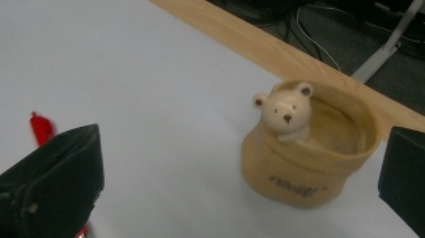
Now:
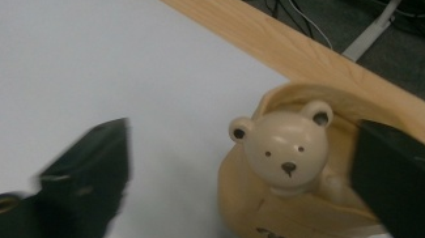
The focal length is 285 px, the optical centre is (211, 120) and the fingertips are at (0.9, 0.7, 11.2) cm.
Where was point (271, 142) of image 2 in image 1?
[277, 105]
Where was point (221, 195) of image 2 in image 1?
[244, 162]
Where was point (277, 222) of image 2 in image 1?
[283, 167]
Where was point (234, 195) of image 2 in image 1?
[253, 156]
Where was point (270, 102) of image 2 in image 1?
[278, 89]
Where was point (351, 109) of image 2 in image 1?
[333, 98]
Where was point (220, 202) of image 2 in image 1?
[243, 168]
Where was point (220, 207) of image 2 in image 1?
[243, 171]
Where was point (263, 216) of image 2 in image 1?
[273, 164]
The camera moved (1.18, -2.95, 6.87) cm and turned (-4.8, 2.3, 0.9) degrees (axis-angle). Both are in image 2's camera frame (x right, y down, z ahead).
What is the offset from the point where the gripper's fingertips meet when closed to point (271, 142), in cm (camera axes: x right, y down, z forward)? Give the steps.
Same point in image 1: (277, 105)
Lens distortion: small
With the camera's turn undone = (277, 105) rotated by (4.8, -2.3, -0.9) degrees = (265, 80)
Parallax in y = 80 − 142 = -62 px
Pixels from centre = 80 − 120 = -40 px
Depth = (focal length × move down − pixels from centre × move ahead) / parallax = (285 × (-2.95) − (-40) × 6.87) / (-62) = (-840.75 − (-274.8)) / (-62) = -565.95 / (-62) = 9.1 cm
Right of the camera = (x − centre x) × depth / focal length = (271 − 211) × 9.1 / 285 = 1.9 cm
Down from the camera = (y − centre y) × depth / focal length = (142 − 120) × 9.1 / 285 = 0.7 cm
From the fingertips = (right, down, depth) − fingertips = (1.9, 0.7, 9.1) − (0.9, 0.7, 11.2) = (1.0, 0.0, -2.1) cm
Between the fingers? yes
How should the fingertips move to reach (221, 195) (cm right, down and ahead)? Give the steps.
Same point in image 1: (244, 162)
Lens distortion: small
With the camera's turn undone = (244, 162) rotated by (4.8, -2.3, -0.9) degrees = (233, 137)
Parallax in y = 137 − 195 = -58 px
Pixels from centre = 137 − 120 = 17 px
Depth = (focal length × move down − pixels from centre × move ahead) / parallax = (285 × (-2.95) − 17 × 6.87) / (-58) = (-840.75 − 116.79) / (-58) = -957.54 / (-58) = 16.5 cm
Right of the camera = (x − centre x) × depth / focal length = (221 − 211) × 16.5 / 285 = 0.6 cm
Down from the camera = (y − centre y) × depth / focal length = (195 − 120) × 16.5 / 285 = 4.3 cm
From the fingertips = (right, down, depth) − fingertips = (0.6, 4.3, 16.5) − (0.9, 0.7, 11.2) = (-0.3, 3.6, 5.3) cm
Between the fingers? no
